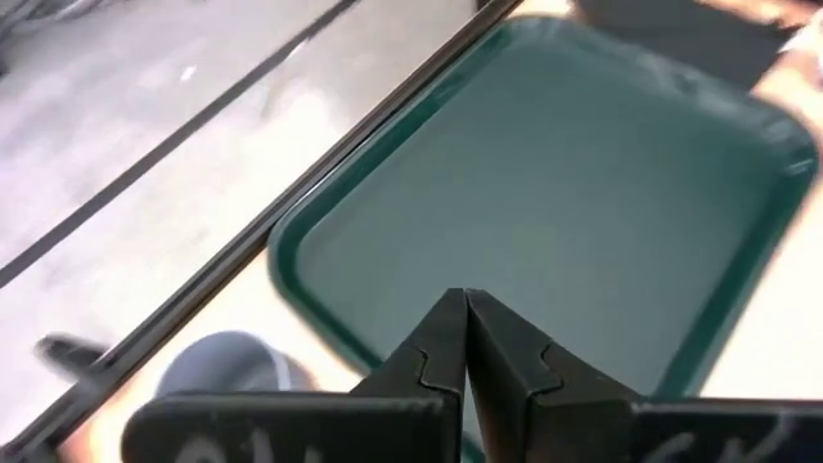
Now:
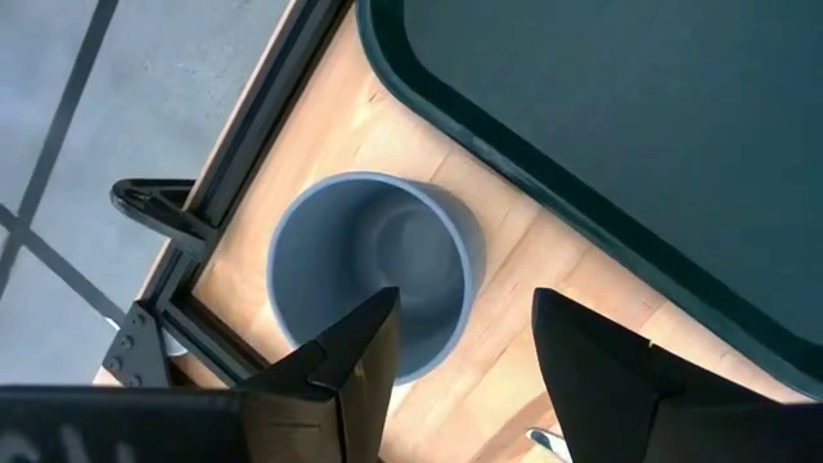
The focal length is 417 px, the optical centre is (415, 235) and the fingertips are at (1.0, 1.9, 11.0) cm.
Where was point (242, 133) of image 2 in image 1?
[161, 316]
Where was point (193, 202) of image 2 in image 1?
[106, 357]
